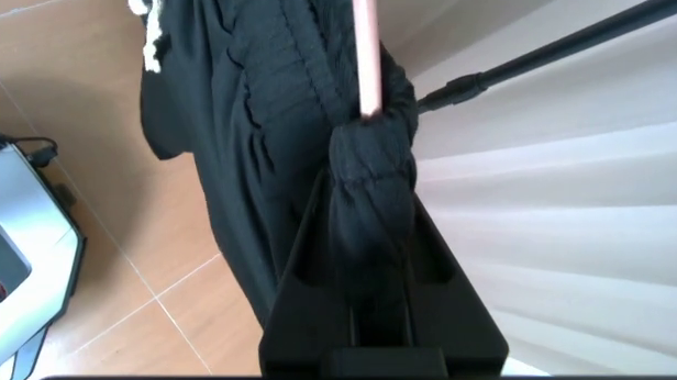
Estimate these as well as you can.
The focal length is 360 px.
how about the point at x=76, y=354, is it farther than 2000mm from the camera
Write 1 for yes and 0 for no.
0
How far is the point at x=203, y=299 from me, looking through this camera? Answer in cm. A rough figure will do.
104cm
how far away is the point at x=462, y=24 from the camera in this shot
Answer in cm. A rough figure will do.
69cm
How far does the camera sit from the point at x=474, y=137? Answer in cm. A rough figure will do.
84cm
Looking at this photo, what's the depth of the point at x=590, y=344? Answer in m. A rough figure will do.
0.90m
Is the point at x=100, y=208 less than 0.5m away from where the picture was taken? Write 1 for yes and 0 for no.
0
